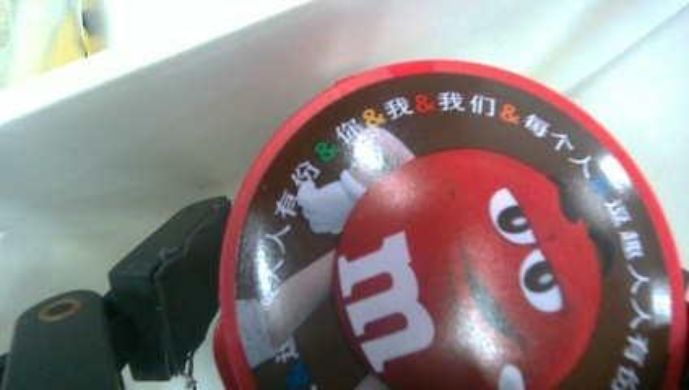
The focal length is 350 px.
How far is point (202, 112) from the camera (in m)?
0.061
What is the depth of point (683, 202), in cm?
10.9
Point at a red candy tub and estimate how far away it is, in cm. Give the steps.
Location: (455, 236)
Edges: (228, 223), (667, 226)
Size in pixels = √((667 - 228)² + (226 - 223)²) = 439 px
Real size ≈ 5.9 cm
Depth = focal length × real size / size in pixels = 350 × 5.9 / 439 = 4.7 cm
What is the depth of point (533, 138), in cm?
5.2
